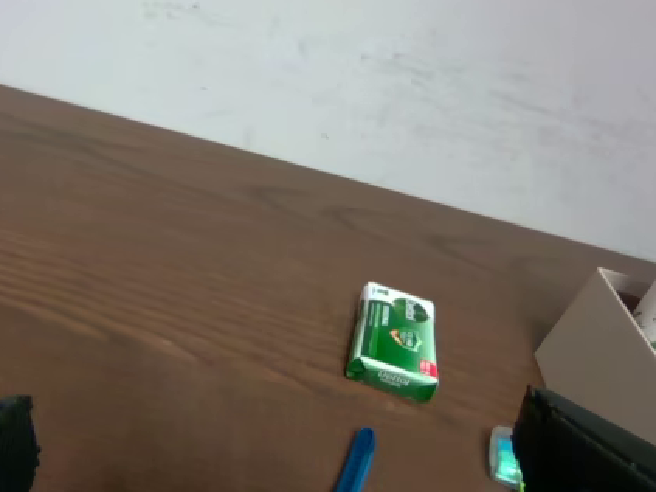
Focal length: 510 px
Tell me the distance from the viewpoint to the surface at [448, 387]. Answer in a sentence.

The surface at [448, 387] appears at a camera distance of 37.2 centimetres.

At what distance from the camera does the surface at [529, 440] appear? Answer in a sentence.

The surface at [529, 440] appears at a camera distance of 8.6 centimetres.

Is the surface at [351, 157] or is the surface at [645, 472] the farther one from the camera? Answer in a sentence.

From the camera's viewpoint, the farther of the surface at [351, 157] and the surface at [645, 472] is the surface at [351, 157].

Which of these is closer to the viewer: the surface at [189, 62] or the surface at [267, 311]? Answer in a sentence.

Of the surface at [267, 311] and the surface at [189, 62], the one nearer the lens is the surface at [267, 311].

